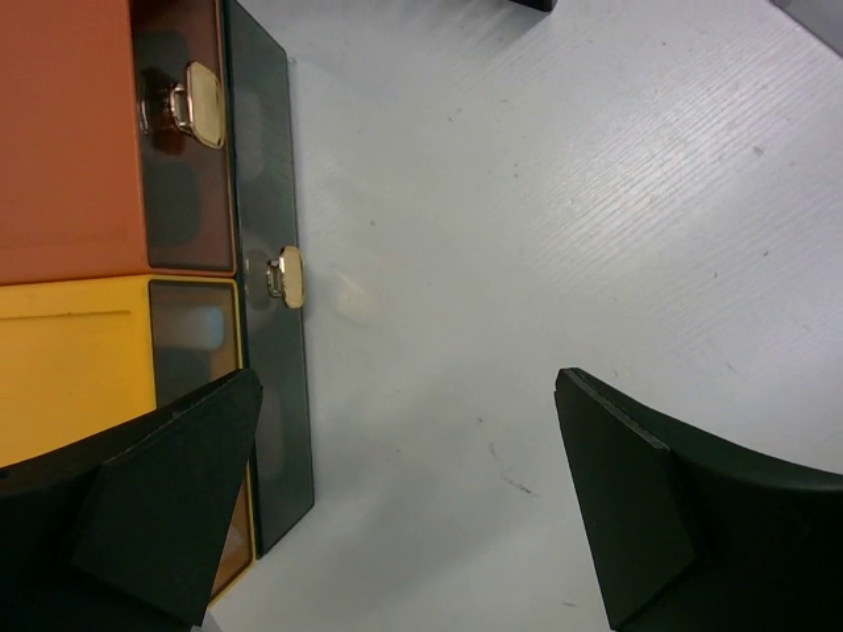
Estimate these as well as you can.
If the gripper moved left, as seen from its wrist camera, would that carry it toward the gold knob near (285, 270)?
Yes.

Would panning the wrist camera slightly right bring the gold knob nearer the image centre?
No.

